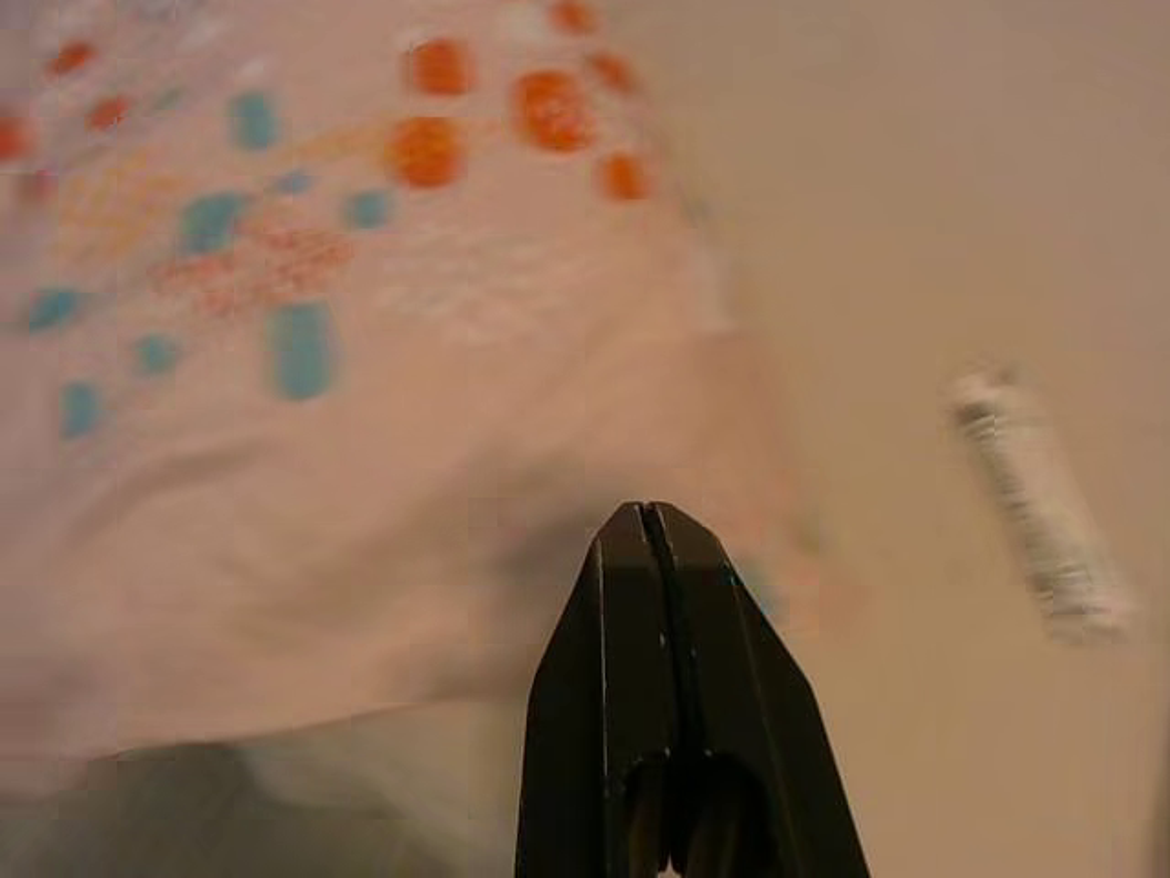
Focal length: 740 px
Prompt: What is the maximum extent of the small white tube, in mm? Number only.
Response: 153

Prompt: What's the camera depth reading for the small white tube, in mm? Number only.
Response: 386

